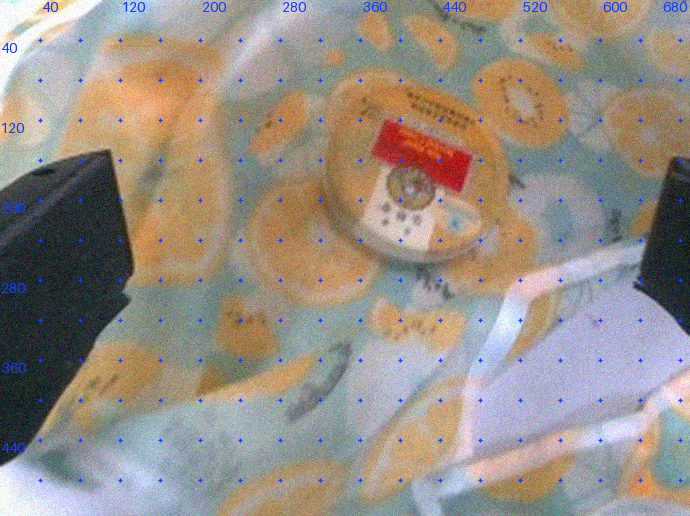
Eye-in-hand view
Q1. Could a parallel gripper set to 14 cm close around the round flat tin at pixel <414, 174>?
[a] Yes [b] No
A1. [a] Yes

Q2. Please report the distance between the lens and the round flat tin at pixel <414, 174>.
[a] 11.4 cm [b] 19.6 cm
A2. [b] 19.6 cm

